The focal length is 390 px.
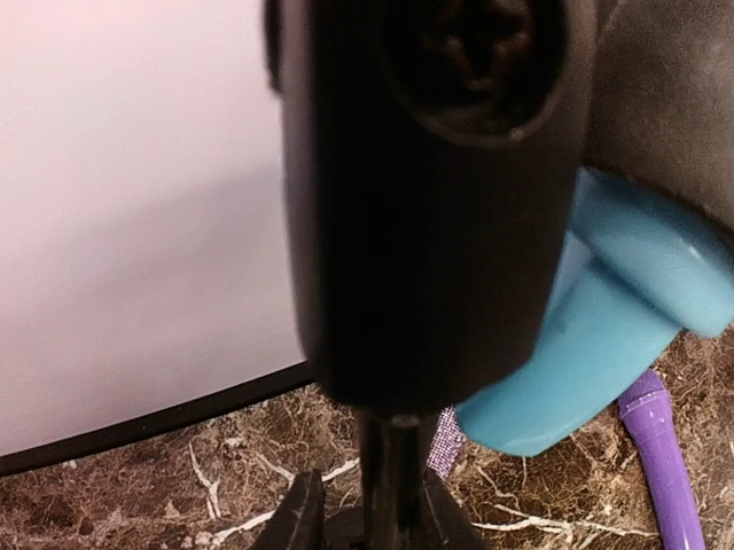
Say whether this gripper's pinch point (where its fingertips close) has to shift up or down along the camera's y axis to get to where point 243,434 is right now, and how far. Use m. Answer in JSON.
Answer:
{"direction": "down", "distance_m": 0.076}

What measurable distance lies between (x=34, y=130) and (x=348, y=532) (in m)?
0.30

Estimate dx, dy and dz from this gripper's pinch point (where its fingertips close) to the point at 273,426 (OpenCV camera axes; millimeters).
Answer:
(-72, 70, 211)

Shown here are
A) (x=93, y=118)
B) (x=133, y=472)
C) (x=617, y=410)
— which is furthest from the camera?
(x=617, y=410)

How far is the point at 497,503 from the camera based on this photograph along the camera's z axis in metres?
0.25

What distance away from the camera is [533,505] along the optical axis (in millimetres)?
241

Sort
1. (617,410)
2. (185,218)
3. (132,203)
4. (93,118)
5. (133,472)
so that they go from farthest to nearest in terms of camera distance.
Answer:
(617,410), (133,472), (185,218), (132,203), (93,118)

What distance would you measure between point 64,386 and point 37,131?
0.21 m

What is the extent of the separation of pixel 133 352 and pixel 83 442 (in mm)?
133

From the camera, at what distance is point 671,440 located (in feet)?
0.74

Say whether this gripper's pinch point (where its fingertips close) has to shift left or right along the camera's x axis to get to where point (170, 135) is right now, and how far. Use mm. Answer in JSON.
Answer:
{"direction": "left", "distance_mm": 104}

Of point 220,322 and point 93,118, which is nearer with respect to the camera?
point 93,118

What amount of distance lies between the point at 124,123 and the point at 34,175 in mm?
62

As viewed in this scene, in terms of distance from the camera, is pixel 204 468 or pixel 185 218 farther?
pixel 204 468

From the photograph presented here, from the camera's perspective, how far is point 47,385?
0.810ft

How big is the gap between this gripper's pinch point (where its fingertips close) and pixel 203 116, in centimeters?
19.2

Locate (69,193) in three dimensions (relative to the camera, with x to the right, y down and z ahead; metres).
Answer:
(-0.163, -0.047, 0.178)

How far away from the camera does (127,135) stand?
6.96 inches

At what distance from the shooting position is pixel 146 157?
0.19 meters

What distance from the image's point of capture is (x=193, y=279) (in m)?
0.25

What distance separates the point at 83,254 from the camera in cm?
20.4

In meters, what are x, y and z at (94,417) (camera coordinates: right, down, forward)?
(-0.242, 0.130, 0.291)

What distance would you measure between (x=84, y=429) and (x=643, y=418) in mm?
495

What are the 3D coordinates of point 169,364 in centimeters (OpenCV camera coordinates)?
(-15.4, 7.2, 29.1)

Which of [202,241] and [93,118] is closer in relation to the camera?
[93,118]

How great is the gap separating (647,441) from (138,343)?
1.336 ft

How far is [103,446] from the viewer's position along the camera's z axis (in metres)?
0.29
